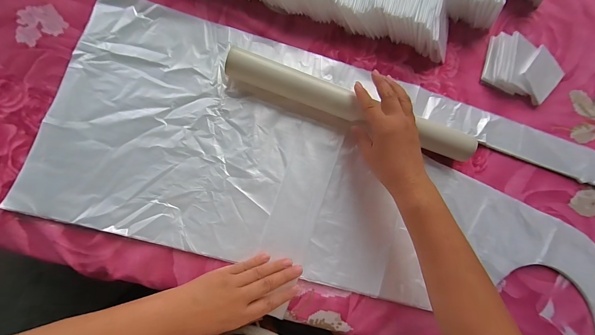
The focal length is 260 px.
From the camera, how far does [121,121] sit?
13.32 inches

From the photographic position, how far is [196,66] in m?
0.36

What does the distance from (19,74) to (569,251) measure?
0.80 m

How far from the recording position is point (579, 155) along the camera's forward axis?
0.41 metres

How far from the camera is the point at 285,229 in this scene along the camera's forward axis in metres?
0.35

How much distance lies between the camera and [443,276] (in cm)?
27.2

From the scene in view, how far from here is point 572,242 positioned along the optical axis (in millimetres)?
383

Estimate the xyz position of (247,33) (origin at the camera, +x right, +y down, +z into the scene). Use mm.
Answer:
(-72, -192, 372)

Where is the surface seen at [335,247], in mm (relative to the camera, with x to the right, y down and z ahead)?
(52, 109, 353)

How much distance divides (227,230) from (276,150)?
0.12 metres

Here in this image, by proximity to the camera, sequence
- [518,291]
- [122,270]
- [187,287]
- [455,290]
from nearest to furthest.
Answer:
[455,290] → [187,287] → [122,270] → [518,291]

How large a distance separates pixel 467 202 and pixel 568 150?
0.20 m

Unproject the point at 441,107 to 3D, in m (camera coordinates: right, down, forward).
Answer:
(0.221, -0.092, 0.396)

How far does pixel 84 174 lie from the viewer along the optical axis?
32.4cm

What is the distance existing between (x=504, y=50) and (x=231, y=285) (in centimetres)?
52.5

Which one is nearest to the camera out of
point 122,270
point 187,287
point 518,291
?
point 187,287

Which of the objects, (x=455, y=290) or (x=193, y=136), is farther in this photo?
(x=193, y=136)

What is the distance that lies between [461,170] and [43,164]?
22.17 inches

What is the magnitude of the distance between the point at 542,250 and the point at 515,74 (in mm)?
265

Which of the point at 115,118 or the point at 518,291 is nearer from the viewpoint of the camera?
the point at 115,118

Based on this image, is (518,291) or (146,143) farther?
(518,291)

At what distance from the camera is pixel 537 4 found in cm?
43.5

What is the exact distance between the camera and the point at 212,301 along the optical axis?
0.29 meters
